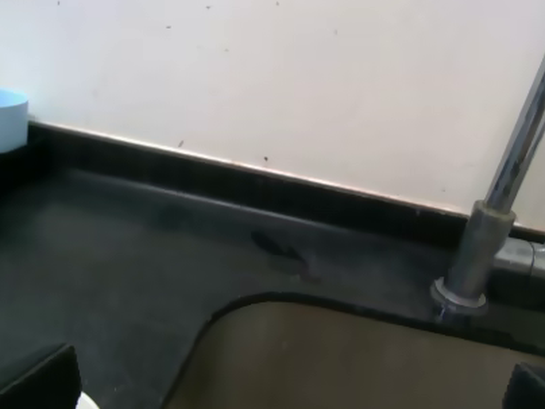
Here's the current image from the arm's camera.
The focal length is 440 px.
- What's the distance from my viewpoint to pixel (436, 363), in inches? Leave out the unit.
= 13.6
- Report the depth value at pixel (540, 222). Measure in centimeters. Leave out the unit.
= 50.0
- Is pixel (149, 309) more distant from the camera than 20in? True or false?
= False.
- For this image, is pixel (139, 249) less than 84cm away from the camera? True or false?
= True.
